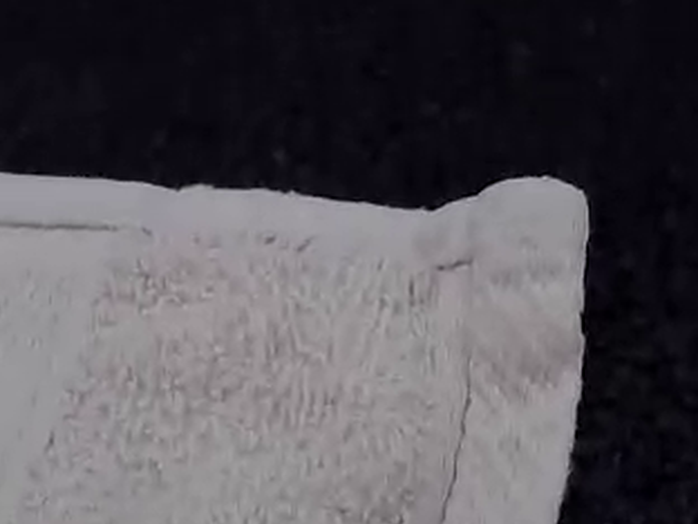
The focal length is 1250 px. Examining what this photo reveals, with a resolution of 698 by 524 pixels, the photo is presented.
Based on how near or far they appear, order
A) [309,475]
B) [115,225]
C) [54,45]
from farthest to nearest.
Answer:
1. [54,45]
2. [115,225]
3. [309,475]

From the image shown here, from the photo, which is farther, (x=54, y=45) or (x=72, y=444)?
(x=54, y=45)

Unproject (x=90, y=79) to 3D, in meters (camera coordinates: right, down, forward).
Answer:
(-0.038, -0.027, 0.179)

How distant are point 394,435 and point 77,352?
4.1cm

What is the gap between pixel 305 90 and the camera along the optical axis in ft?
0.569

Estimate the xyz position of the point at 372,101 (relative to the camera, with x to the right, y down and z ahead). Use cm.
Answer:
(0.3, -2.2, 17.1)

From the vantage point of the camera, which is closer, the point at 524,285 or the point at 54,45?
the point at 524,285

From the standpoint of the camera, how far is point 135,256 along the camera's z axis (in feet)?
0.520

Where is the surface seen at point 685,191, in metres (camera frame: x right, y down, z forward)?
(0.044, -0.009, 0.157)

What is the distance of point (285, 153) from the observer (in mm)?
167

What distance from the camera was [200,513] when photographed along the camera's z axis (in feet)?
0.450

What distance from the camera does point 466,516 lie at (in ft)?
0.435

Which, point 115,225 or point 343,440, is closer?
point 343,440

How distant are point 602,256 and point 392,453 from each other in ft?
0.124

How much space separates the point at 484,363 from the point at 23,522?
0.057 meters

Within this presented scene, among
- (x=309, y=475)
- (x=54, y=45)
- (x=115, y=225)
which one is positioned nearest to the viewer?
(x=309, y=475)

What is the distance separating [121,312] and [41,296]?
0.012 m

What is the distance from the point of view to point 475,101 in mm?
169

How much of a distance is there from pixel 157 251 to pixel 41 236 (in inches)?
0.67

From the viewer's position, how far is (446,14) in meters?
0.179

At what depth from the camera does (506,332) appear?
0.143m

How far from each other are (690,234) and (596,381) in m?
0.025

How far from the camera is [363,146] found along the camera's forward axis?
6.56 inches
